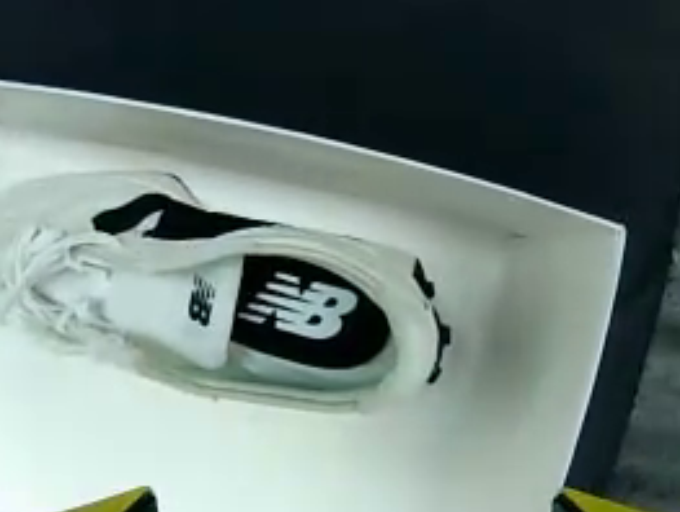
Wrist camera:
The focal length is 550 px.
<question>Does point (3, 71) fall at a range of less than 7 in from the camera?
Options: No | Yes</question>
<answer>No</answer>
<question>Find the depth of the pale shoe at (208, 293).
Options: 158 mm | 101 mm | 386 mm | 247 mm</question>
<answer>247 mm</answer>
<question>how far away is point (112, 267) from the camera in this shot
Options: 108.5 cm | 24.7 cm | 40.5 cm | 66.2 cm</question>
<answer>24.7 cm</answer>
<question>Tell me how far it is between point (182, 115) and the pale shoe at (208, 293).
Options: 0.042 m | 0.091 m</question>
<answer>0.091 m</answer>
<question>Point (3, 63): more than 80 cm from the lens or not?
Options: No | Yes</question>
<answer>No</answer>
